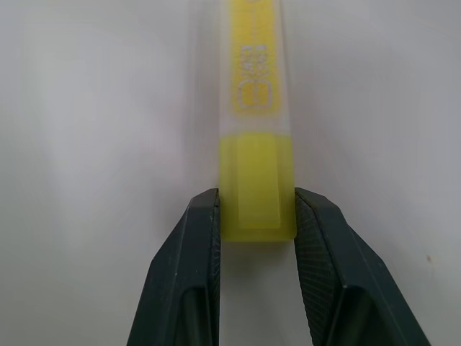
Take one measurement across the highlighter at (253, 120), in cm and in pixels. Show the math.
Actual span ≈ 2.2 cm
Endpoints: (220, 122), (289, 119)
Span in pixels = √((289 − 220)² + (122 − 119)²) = 69 px
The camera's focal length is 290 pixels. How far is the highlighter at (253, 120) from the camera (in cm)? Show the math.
Depth = focal length × actual span / span in pixels = 290 × 2.2 / 69 = 9.2 cm
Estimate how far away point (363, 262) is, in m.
0.06
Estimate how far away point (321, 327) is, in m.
0.07
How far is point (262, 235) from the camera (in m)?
0.08
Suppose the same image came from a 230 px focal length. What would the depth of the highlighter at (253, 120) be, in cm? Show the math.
Depth = focal length × actual span / span in pixels = 230 × 2.2 / 69 = 7.3 cm
